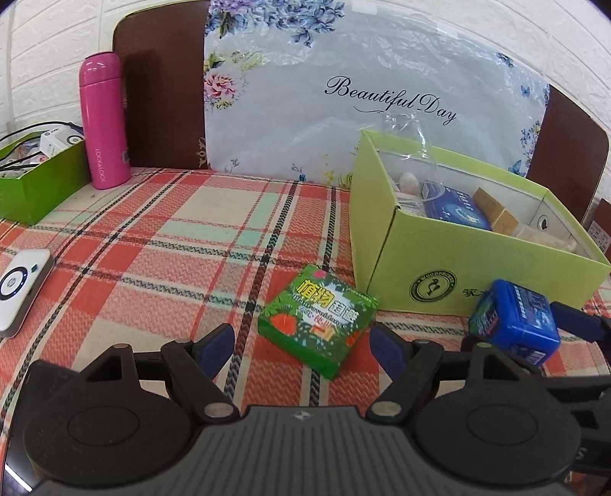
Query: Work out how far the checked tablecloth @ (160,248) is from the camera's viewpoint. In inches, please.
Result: The checked tablecloth @ (160,248) sits about 9.2 inches away.
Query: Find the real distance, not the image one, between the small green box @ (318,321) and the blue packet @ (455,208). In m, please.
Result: roughly 0.160 metres
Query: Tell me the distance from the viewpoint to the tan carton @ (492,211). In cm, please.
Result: 22.7 centimetres, roughly.
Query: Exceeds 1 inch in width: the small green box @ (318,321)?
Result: yes
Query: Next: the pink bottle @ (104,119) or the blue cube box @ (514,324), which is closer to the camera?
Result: That would be the blue cube box.
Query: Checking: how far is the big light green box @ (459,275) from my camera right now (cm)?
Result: The camera is 17.8 centimetres from the big light green box @ (459,275).
